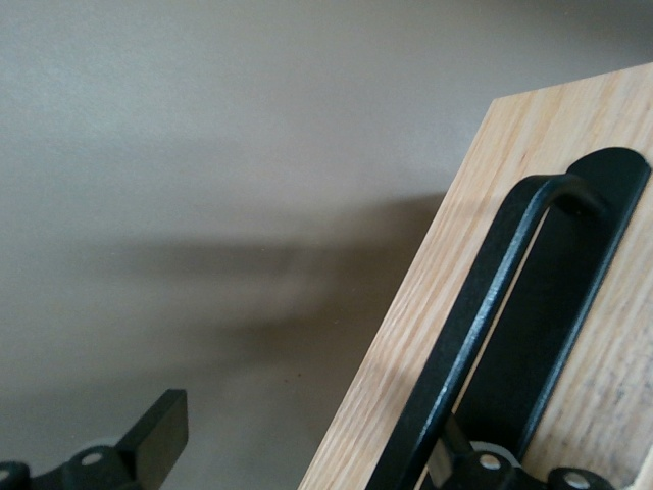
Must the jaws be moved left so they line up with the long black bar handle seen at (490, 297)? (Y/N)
N
